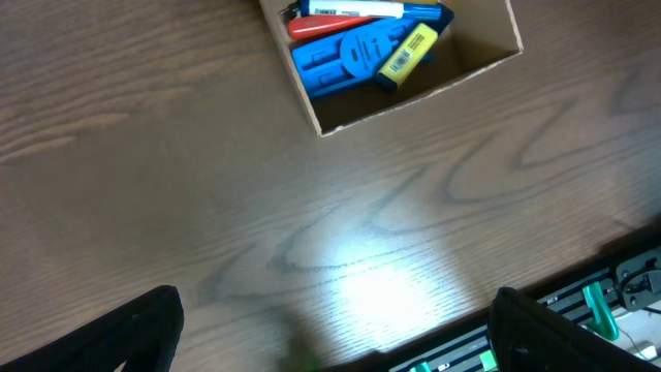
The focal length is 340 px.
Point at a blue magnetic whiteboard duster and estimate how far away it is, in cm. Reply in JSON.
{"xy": [338, 61], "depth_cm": 34.2}
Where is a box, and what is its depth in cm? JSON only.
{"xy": [478, 42], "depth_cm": 33.5}
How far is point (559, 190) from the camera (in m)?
0.411
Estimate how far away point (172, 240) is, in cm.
37.6
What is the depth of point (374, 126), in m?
0.380
